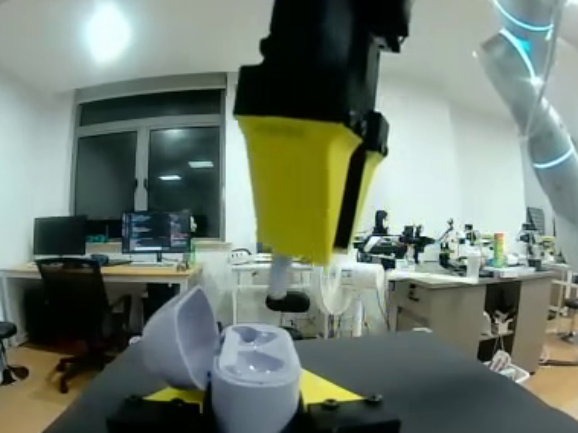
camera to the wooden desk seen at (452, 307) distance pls It's about 135.0 centimeters away.
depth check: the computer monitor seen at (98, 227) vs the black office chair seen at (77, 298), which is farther It would be the computer monitor.
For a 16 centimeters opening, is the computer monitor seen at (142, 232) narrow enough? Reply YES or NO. NO.
